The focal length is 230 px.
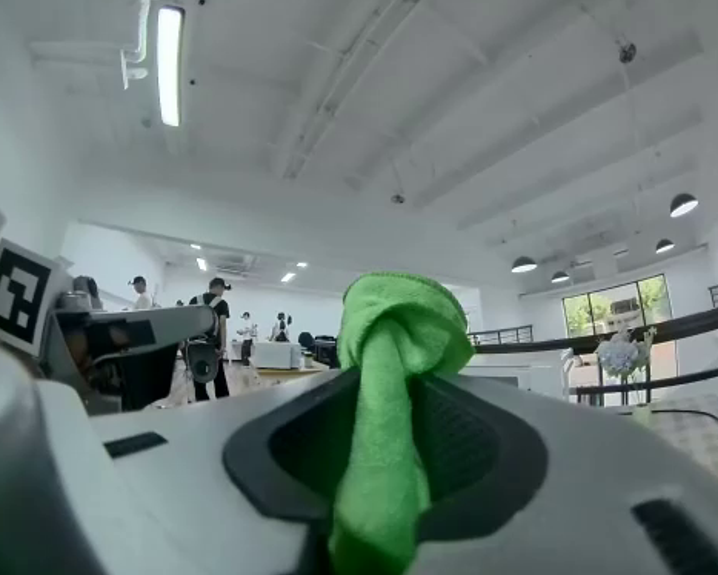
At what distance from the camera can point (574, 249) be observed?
4.128 meters

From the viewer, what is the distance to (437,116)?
2.228m

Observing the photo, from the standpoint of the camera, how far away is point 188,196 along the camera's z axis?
282.1 cm

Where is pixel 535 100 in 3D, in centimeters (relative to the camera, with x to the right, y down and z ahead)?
(209.3, -220.2, 173.5)

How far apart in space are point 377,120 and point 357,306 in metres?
3.089

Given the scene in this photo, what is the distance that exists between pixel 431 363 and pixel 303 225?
3.740m

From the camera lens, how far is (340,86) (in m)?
1.832

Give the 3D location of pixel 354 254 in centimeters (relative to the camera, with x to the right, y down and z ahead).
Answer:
(-8.5, -56.6, 394.8)

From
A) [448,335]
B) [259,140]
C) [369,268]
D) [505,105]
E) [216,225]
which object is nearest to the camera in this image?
[448,335]

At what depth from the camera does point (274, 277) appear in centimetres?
574.7

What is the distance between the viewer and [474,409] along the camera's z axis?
0.066 meters

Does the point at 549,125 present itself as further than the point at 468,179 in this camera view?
No

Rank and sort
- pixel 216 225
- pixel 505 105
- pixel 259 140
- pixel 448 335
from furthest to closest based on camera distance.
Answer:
pixel 216 225
pixel 259 140
pixel 505 105
pixel 448 335

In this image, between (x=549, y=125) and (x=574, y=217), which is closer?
(x=549, y=125)

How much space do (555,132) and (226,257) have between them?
6.987 m

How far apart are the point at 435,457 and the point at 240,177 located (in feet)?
13.056

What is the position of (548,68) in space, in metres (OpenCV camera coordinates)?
(1.976, -2.291, 1.292)

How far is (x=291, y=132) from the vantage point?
8.020 ft

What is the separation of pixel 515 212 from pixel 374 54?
12.639 feet

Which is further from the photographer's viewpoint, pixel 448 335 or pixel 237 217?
pixel 237 217

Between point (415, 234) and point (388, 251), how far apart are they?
0.795 m

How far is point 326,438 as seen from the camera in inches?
3.18

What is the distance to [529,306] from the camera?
535.4 centimetres
